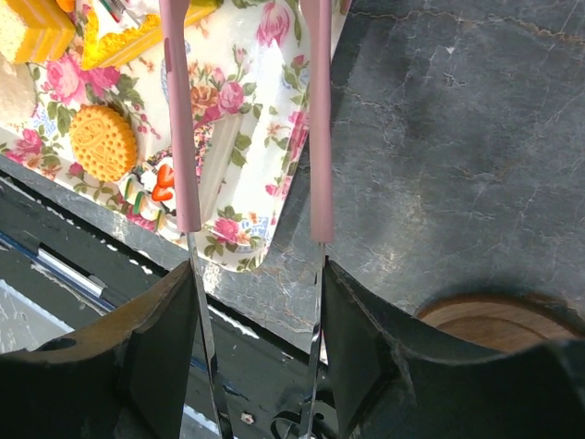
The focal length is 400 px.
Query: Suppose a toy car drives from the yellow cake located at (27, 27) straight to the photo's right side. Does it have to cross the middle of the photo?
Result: yes
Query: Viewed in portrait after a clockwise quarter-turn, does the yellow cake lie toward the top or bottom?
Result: top
